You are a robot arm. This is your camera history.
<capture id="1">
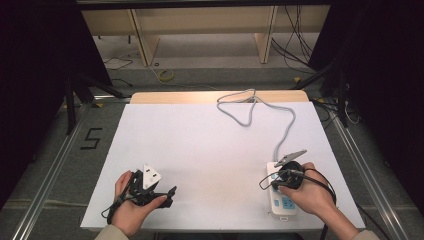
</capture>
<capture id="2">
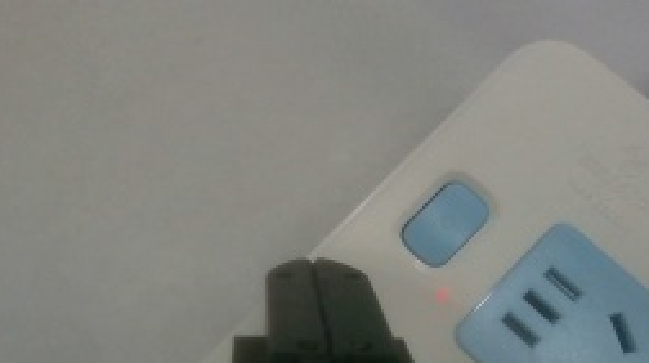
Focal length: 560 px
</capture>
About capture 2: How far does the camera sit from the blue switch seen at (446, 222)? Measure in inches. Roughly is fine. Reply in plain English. I'd estimate 5 in.
